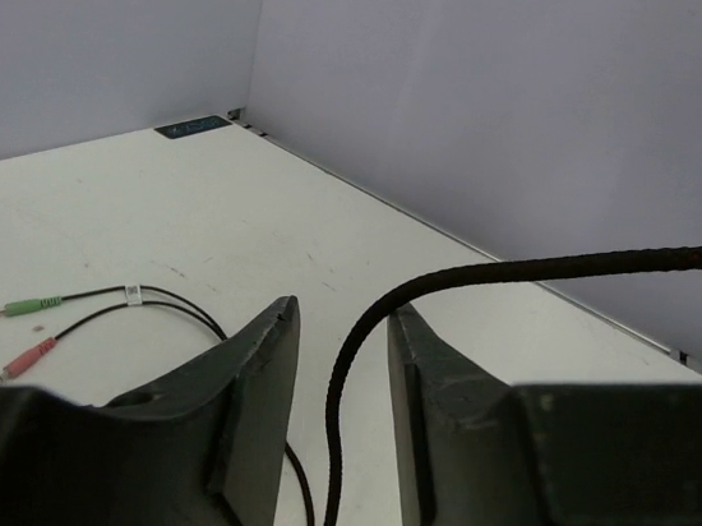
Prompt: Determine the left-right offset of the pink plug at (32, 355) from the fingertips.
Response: 20.5 cm to the left, approximately.

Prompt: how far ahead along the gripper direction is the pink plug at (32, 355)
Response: 6.7 cm along the approach axis.

